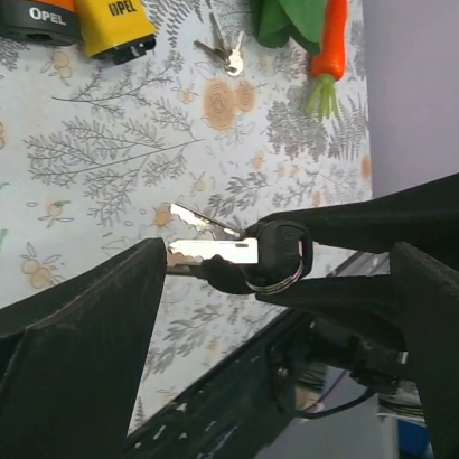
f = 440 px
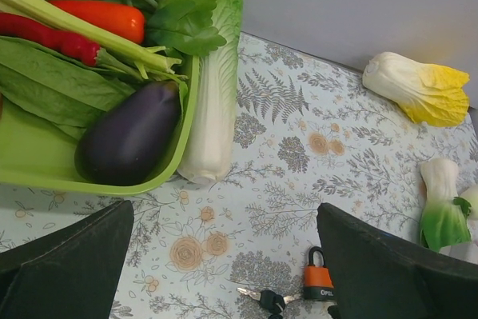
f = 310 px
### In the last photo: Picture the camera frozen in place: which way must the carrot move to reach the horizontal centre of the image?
Right

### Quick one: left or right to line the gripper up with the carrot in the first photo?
Right

